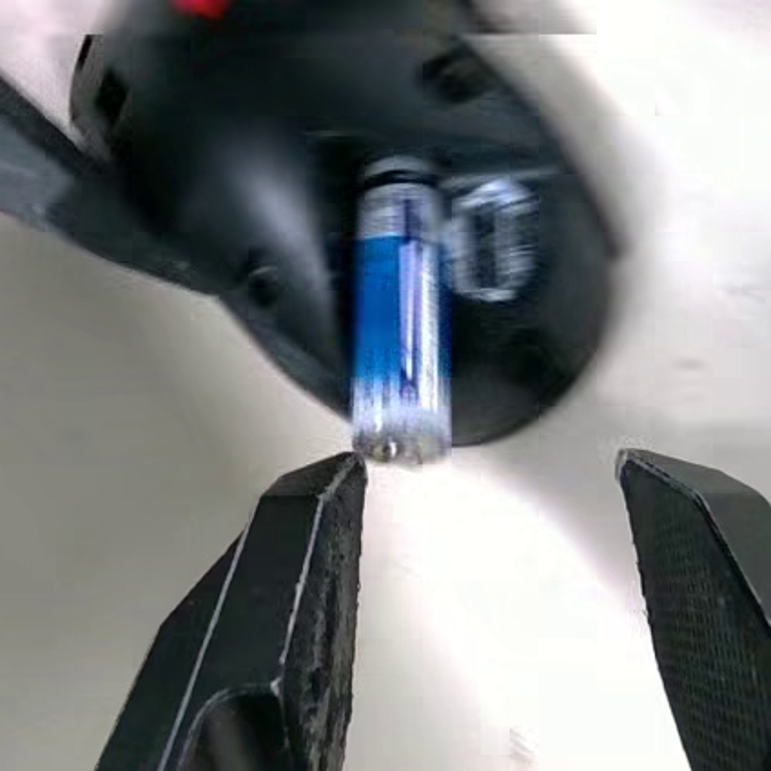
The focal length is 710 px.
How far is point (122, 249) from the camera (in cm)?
11.1
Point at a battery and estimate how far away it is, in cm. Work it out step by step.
Pixel: (400, 400)
Endpoints: (401, 156), (401, 463)
Apparent size = 463 - 156 = 307 px
Actual size: about 4.6 cm
Distance = focal length * actual size / apparent size = 710 * 4.6 / 307 = 10.6 cm
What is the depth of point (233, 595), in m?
0.065
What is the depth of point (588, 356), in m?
0.119
